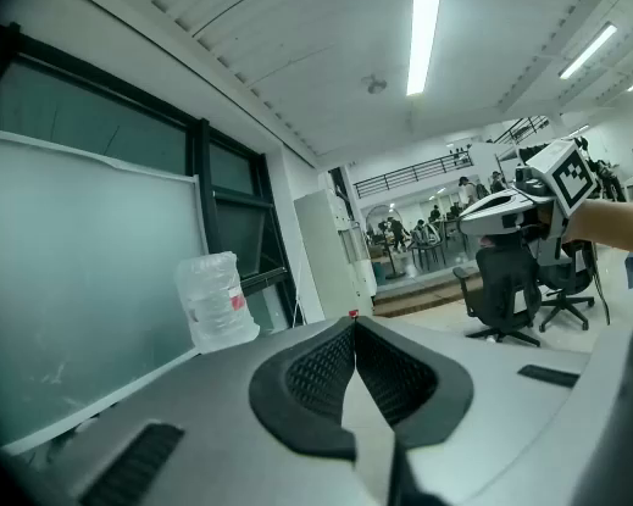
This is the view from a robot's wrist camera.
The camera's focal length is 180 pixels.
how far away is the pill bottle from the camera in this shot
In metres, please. I can't find the pill bottle in this picture.
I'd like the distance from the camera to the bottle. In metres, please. 0.72 m
